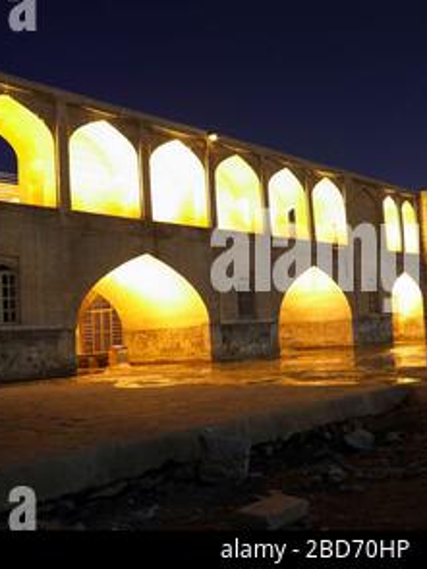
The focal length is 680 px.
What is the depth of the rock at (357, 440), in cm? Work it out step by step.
Edges: (343, 439), (374, 439)
True size ≈ 29.7 cm
Size in pixels = 374 - 343 = 31 px
Distance from the camera = focal length * true size / size in pixels = 680 * 29.7 / 31 = 651.5 cm
